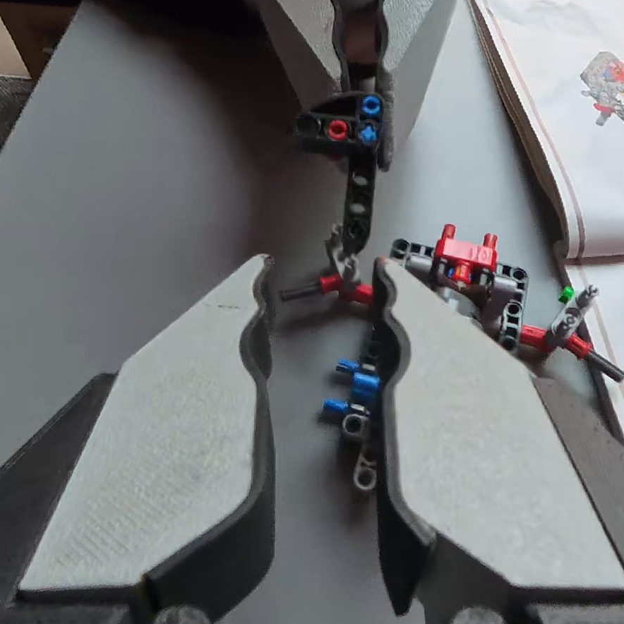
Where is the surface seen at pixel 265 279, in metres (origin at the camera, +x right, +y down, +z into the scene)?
(-0.010, -0.007, 0.125)

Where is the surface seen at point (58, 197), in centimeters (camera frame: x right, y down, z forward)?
(-11.2, -5.2, 25.8)

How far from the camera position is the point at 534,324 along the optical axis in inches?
8.94

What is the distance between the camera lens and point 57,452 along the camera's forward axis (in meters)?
0.081

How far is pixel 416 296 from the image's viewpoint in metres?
0.116

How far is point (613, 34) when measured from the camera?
12.10 inches

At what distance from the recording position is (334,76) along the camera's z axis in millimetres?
162

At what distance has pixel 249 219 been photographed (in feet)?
0.827

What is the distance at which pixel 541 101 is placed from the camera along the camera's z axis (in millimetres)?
271

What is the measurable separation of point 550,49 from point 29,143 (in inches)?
10.50

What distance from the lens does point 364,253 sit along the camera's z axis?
24.3 cm

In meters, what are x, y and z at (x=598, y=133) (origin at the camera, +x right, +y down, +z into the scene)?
(0.134, -0.084, 0.262)

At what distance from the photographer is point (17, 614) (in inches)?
2.41
